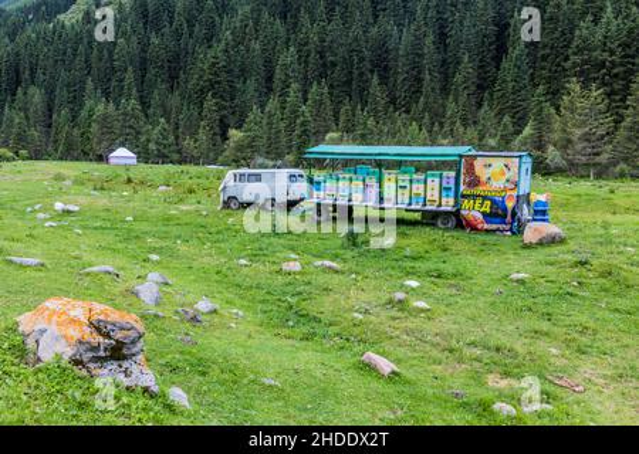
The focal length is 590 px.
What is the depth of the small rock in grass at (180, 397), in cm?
819.5
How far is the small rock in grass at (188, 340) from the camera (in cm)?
1089.1
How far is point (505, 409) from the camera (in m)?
9.227
